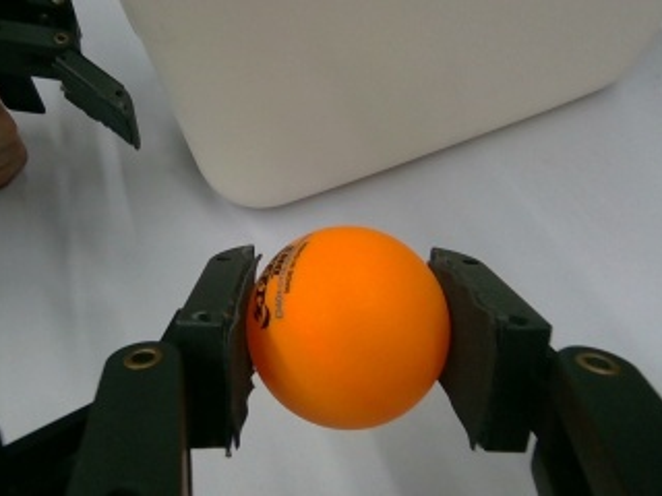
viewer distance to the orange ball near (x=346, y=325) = 0.065 metres.
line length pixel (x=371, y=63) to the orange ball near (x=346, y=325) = 0.132 metres.
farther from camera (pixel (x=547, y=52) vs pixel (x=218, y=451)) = Pixel (x=547, y=52).
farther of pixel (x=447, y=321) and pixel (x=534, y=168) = Pixel (x=534, y=168).
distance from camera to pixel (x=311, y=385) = 0.067 metres.
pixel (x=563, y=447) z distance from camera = 0.064 metres.
